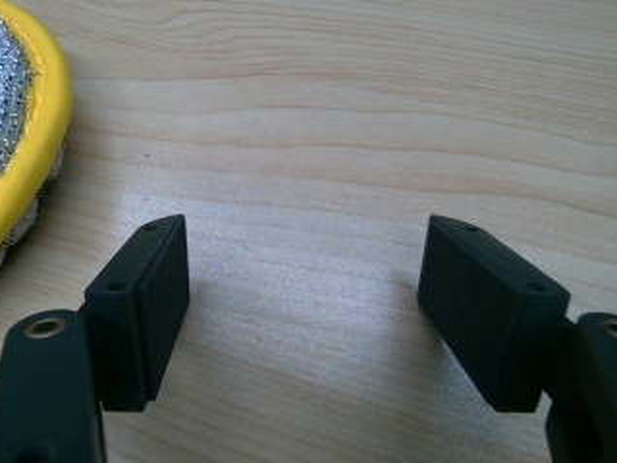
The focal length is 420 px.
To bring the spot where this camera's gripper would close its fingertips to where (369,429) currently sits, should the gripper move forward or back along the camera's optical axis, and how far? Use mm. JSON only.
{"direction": "back", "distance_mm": 17}

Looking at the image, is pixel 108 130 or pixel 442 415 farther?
pixel 108 130

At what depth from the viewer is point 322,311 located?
0.353ft

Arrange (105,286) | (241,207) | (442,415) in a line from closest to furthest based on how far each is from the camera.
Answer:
1. (105,286)
2. (442,415)
3. (241,207)

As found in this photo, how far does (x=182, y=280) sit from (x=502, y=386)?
62mm

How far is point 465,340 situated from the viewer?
80 mm

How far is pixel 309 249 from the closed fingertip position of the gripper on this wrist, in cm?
0.3

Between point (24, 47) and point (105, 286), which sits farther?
point (24, 47)

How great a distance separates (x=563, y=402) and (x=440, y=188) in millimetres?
75

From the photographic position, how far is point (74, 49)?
0.481ft

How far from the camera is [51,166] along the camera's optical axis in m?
0.10

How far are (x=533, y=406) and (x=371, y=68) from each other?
0.12 m

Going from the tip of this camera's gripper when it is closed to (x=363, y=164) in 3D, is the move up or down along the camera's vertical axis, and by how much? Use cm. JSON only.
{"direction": "up", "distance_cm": 2.7}

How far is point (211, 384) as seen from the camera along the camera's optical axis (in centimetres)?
9.6

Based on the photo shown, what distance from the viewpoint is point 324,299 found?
4.29 inches

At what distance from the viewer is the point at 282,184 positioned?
12.5 centimetres

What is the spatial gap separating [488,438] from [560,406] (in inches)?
1.46

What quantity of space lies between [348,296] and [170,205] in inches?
2.21

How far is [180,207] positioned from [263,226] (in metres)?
0.03

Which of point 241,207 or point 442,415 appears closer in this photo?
point 442,415

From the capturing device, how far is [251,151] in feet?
0.43

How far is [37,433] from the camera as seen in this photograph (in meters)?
0.04

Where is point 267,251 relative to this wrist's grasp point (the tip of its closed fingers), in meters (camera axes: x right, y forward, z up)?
(-0.010, 0.001, 0.001)

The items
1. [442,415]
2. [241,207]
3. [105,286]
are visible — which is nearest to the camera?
[105,286]

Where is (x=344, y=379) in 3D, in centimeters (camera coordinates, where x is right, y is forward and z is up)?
(0.8, 10.0, -3.5)

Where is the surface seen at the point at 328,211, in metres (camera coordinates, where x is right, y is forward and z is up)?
(0.006, 0.122, 0.006)

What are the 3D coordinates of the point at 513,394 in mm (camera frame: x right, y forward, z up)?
(34, 72, -27)
